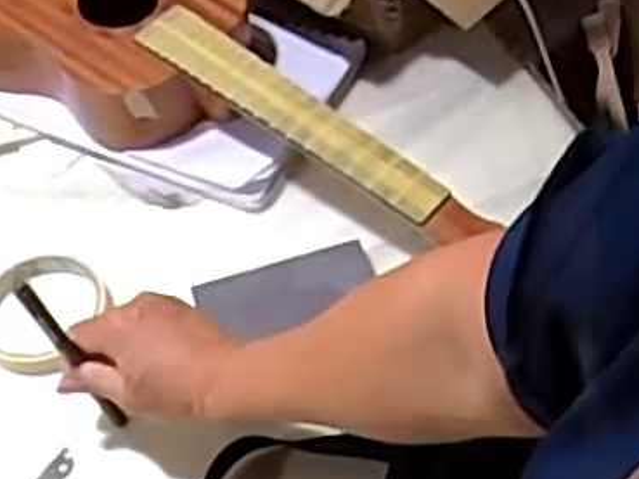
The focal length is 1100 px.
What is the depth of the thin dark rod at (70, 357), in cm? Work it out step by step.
Edge pixels: (20, 283), (127, 424)
Actual span: about 10.5 cm
Span in pixels = sqrt((127 - 20)^2 + (424 - 283)^2) = 177 px
Distance from the camera = focal length * actual span / span in pixels = 1100 * 10.5 / 177 = 65.3 cm
